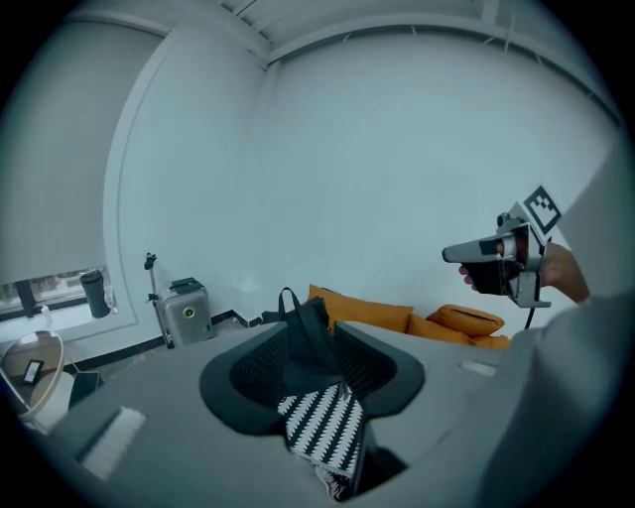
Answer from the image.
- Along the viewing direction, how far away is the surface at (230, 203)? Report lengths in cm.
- about 118.6 centimeters
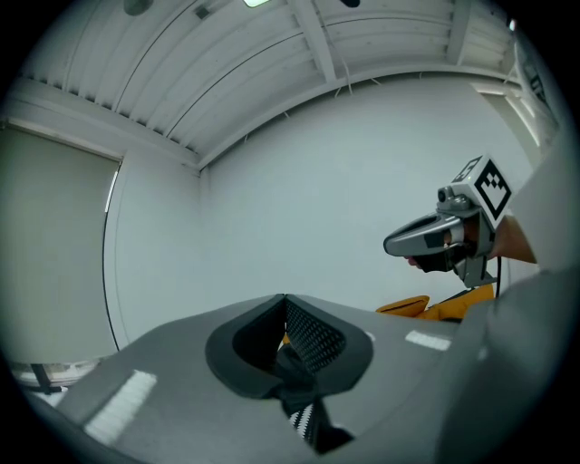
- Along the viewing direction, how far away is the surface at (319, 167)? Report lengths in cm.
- about 112.9 centimeters
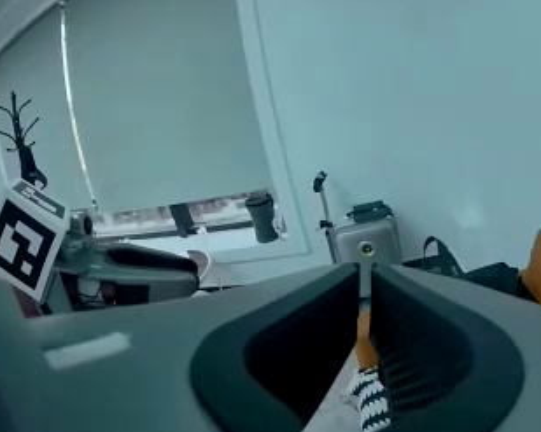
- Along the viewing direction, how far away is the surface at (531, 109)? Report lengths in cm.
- about 49.0 centimeters
